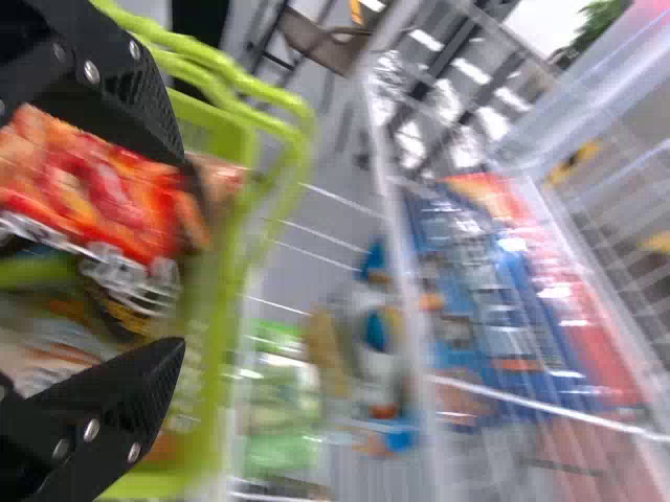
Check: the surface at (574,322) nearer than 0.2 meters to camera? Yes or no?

No.

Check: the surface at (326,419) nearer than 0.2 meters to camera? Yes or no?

No.

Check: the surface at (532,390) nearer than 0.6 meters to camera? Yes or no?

Yes.

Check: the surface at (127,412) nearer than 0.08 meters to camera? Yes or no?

No.

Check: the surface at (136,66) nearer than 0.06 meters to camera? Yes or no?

No.

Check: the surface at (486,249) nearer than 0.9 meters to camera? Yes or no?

Yes.

